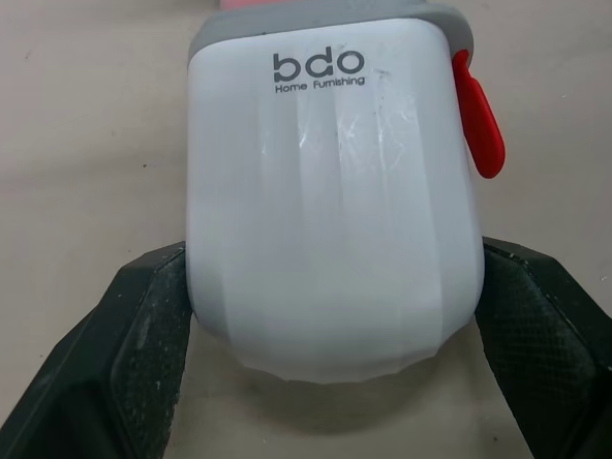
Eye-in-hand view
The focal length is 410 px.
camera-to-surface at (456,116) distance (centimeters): 8.6
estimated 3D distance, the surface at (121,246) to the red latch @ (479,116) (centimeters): 10.6
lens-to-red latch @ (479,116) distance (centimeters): 9.6
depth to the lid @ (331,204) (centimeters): 7.6
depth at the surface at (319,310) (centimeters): 7.2
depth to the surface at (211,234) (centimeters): 7.9
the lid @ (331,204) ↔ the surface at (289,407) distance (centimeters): 5.3
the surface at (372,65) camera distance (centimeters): 8.3
